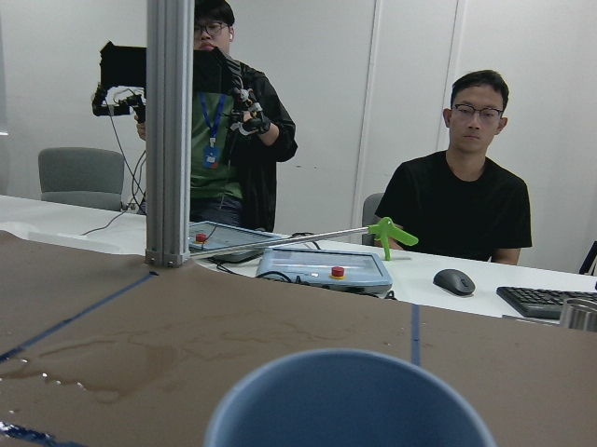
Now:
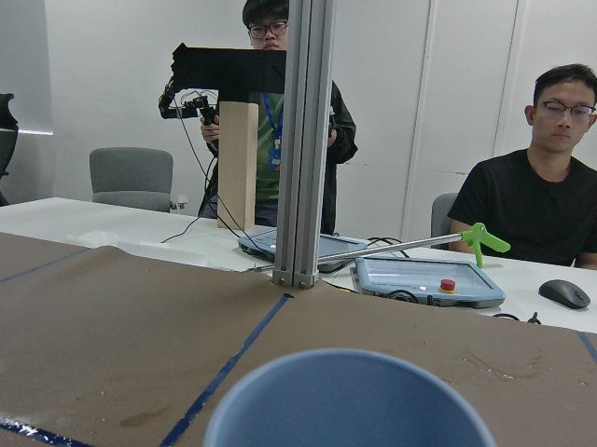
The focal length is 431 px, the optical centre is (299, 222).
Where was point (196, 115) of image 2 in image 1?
[128, 112]
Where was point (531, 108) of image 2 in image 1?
[448, 111]
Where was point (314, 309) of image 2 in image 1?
[173, 285]
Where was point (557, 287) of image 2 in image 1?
[448, 276]
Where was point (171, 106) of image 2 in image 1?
[103, 104]
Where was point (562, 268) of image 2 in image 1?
[467, 261]
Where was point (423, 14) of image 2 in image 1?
[368, 22]
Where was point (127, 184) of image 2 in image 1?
[76, 184]
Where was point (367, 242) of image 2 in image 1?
[287, 236]
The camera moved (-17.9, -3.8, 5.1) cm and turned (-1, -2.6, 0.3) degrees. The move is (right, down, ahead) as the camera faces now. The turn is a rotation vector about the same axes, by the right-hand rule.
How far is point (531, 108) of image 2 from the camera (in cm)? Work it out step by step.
Match in image 1: (448, 111)
Lens distortion: small
Without the rotation = (448, 111) rotated by (1, 2.6, -0.3) degrees = (470, 100)
Shift in x = 470 - 531 = -61 px
Pixels from centre = 470 - 299 = 171 px
Depth = (focal length * move right - pixels from centre * move ahead) / shift = (431 * (-17.9) - 171 * 5.1) / (-61) = (-7714.9 - 872.1) / (-61) = -8587 / (-61) = 140.8 cm
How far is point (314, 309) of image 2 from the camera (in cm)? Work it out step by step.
Match in image 1: (173, 285)
Lens distortion: small
Without the rotation = (173, 285) rotated by (1, 2.6, -0.3) degrees = (195, 277)
Shift in x = 195 - 314 = -119 px
Pixels from centre = 195 - 299 = -104 px
Depth = (focal length * move right - pixels from centre * move ahead) / shift = (431 * (-17.9) - (-104) * 5.1) / (-119) = (-7714.9 - (-530.4)) / (-119) = -7184.5 / (-119) = 60.4 cm
